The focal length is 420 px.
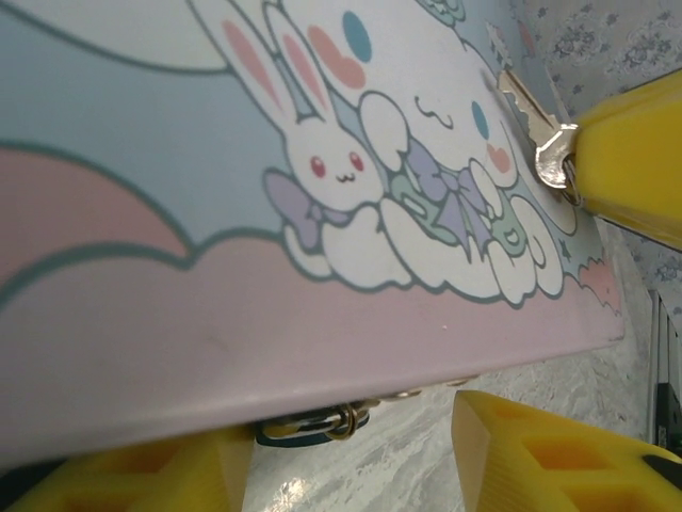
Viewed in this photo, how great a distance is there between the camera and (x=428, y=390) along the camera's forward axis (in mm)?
165

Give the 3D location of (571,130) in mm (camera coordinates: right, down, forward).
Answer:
(50, -28, 92)

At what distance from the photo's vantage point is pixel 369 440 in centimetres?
13.5

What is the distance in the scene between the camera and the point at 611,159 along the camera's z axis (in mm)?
87

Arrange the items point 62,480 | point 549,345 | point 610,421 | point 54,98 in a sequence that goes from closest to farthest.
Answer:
point 54,98
point 62,480
point 549,345
point 610,421

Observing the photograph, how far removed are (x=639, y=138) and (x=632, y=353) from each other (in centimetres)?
39.9

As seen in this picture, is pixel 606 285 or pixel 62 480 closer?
pixel 62 480

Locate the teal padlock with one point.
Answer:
[304,429]

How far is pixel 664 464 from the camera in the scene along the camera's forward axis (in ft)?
0.199

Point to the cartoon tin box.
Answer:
(213, 320)

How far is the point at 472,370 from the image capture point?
0.063 metres

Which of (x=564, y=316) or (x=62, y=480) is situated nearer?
(x=62, y=480)

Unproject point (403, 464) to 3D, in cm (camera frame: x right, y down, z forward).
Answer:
(2.0, 7.1, 14.3)

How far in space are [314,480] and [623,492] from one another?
0.269 feet

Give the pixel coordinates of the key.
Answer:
[533, 117]

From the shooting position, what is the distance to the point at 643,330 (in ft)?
1.508

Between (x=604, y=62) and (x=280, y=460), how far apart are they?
648 mm

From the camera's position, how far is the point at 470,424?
8.1 centimetres

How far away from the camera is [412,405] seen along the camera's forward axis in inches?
6.12
